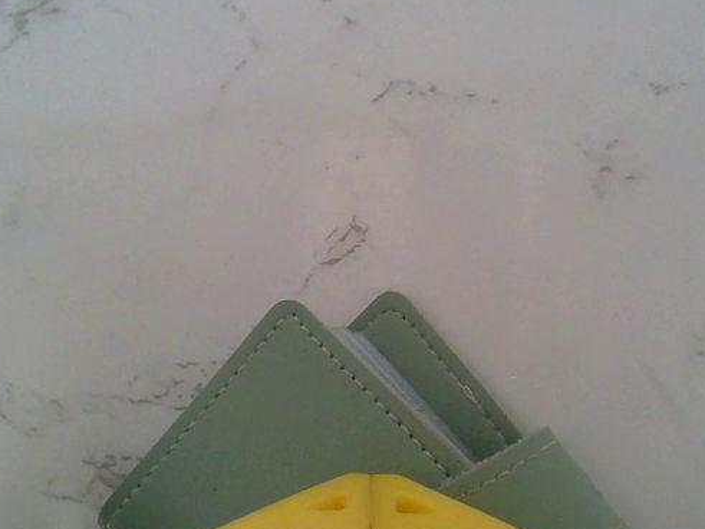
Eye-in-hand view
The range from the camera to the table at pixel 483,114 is 12.5 cm.
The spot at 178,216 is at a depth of 14.9 cm.
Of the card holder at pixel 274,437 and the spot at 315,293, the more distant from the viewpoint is the spot at 315,293.
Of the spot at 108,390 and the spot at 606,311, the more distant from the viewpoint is the spot at 108,390.
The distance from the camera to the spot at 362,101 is 13.6 cm.
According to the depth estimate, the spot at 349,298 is 12.7 cm from the camera.
